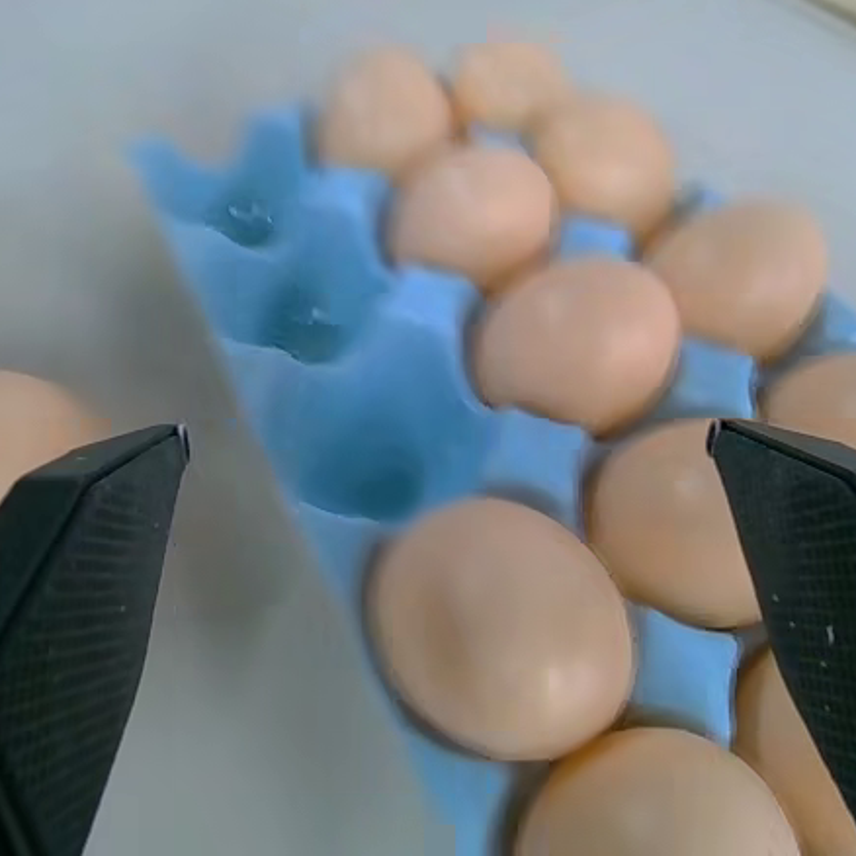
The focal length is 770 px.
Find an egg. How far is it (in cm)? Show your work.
Position in the image: (499, 630)
Edges: (420, 520), (580, 744)
Apparent span = sqrt((580 - 420)^2 + (744 - 520)^2) = 275 px
Real span: about 4.6 cm
Depth = focal length * real span / apparent span = 770 * 4.6 / 275 = 12.9 cm
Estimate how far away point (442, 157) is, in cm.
19.8
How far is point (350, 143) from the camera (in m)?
0.22
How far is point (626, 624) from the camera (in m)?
0.13
